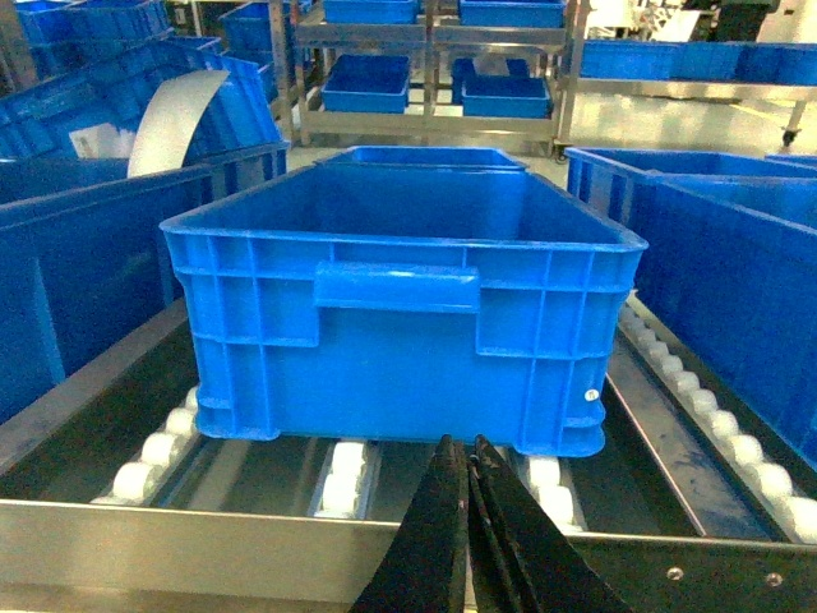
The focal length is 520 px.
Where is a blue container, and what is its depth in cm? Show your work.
Pixel: (378, 312)
Edges: (187, 295), (615, 317)
Size in pixels = sqrt((615 - 187)^2 + (317 - 295)^2) = 429 px
Actual size ≈ 28.5 cm
Distance from the camera = focal length * actual size / size in pixels = 520 * 28.5 / 429 = 34.5 cm
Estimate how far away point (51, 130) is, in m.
0.74
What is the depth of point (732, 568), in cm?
29.1
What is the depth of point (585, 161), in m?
0.97
